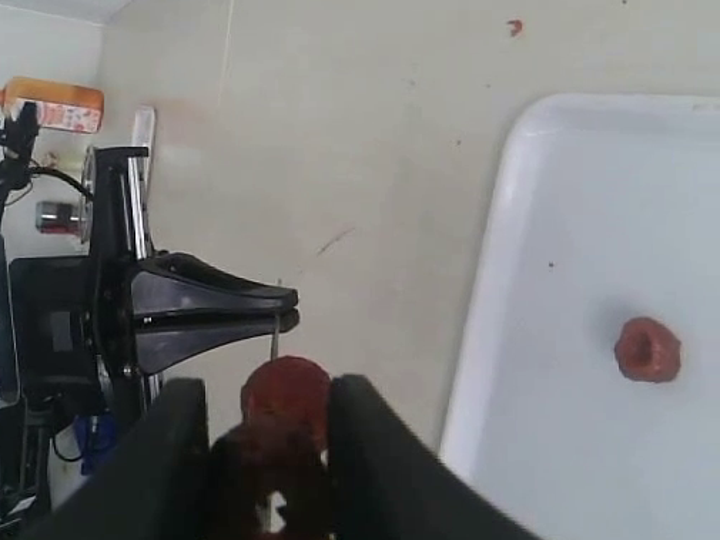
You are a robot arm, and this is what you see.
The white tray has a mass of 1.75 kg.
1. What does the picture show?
A wrist-camera view of a stained beige table with a white tray holding a small reddish lump, a black gripper at the left, and a blurry dark gripper with a red object in the foreground.
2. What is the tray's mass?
The tray's mass is 1.75 kg.
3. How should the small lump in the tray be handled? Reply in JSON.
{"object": "small reddish lump in the white tray", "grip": "gentle, from the sides", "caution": "it may be soft, so avoid squeezing it"}
